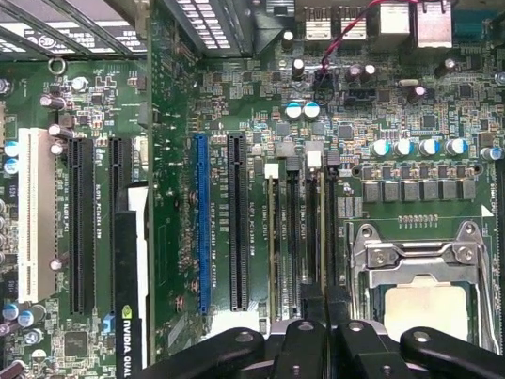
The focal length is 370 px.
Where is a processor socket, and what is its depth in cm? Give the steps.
Location: (423, 290)
Opposite edges: (384, 308), (466, 307)
Span in pixels = sqrt((466 - 384)^2 + (308 - 307)^2) = 82 px
True span: about 4.3 cm
Distance = focal length * true span / span in pixels = 370 * 4.3 / 82 = 19.4 cm
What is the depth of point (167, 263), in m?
0.141
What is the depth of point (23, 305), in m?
0.188
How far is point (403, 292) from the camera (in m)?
0.192
